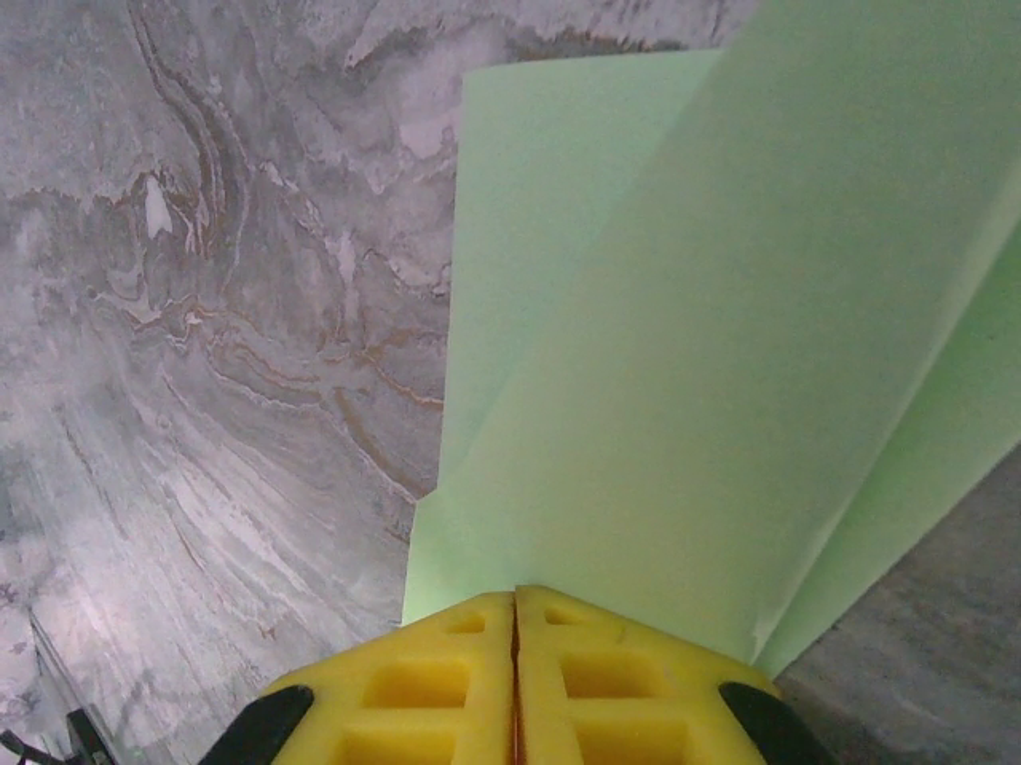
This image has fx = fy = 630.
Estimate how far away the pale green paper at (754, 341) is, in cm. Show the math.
True size: about 3.8 cm
Opposite edges: (596, 239), (896, 432)
Apparent size = sqrt((896 - 596)^2 + (432 - 239)^2) = 357 px
Depth = focal length * true size / apparent size = 630 * 3.8 / 357 = 6.7 cm
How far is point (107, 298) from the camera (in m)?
0.237
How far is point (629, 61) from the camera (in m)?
0.069
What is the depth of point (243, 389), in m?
0.159
